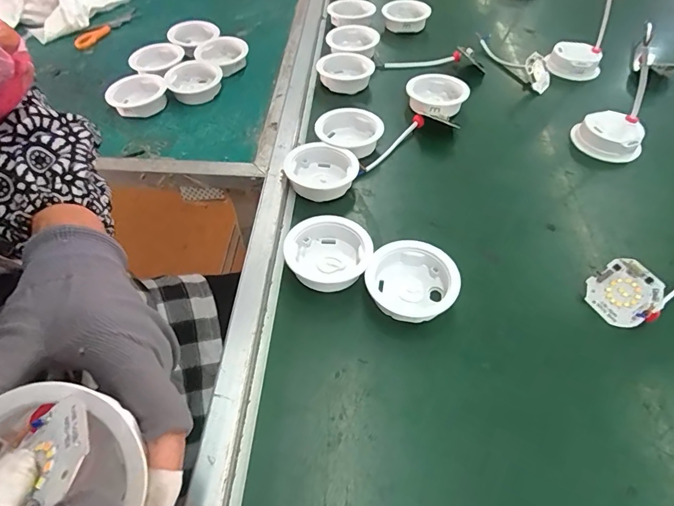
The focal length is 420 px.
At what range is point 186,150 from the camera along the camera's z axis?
1.592 ft

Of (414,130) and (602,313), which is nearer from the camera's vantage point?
(602,313)

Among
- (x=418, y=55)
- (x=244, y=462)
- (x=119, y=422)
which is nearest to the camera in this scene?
(x=119, y=422)

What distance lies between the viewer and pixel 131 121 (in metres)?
0.523

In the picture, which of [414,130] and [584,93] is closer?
[414,130]

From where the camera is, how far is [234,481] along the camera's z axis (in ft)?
0.859

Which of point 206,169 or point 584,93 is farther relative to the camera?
point 584,93

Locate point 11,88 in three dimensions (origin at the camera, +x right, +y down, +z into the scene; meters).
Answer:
(-0.222, -0.112, 0.282)

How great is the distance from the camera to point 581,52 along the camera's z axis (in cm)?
60.2

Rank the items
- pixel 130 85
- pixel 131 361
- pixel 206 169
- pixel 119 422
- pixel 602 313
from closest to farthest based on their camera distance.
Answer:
pixel 119 422 → pixel 131 361 → pixel 602 313 → pixel 206 169 → pixel 130 85

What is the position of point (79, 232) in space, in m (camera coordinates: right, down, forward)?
(-0.149, -0.012, 0.241)

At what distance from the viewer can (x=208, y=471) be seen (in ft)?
0.833

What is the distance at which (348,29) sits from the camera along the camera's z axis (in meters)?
0.619

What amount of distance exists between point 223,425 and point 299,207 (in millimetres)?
217

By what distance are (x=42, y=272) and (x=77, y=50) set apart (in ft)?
1.876

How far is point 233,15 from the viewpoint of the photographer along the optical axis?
2.368 feet

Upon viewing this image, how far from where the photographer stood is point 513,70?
0.595m

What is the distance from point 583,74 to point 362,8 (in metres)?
0.337

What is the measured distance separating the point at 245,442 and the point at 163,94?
17.69 inches

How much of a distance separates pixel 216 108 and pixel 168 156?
0.104m

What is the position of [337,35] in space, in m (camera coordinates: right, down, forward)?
(0.000, -0.317, 0.615)

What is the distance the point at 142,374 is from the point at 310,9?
0.702 metres

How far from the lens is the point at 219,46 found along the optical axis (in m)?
0.618
